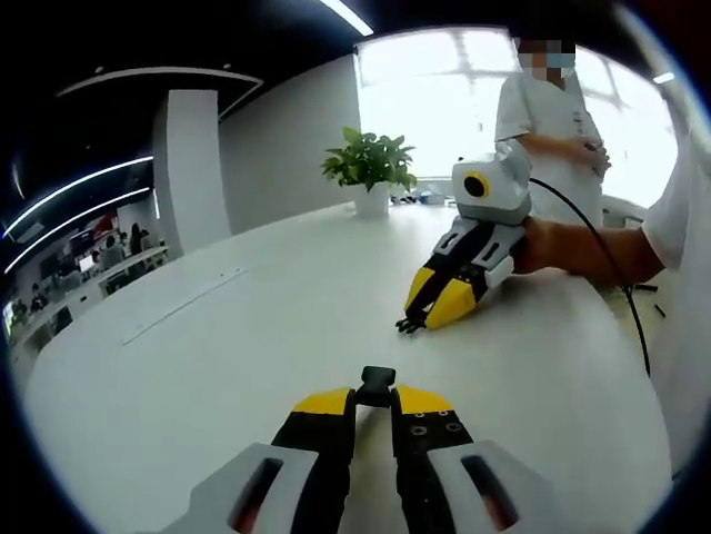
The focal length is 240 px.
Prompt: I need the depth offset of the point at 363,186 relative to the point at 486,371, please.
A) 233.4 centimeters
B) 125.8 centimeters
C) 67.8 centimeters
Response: C

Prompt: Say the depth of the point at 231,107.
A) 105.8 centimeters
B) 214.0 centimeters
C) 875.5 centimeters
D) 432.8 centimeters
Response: B

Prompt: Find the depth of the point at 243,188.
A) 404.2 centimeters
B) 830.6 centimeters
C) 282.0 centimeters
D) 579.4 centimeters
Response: C

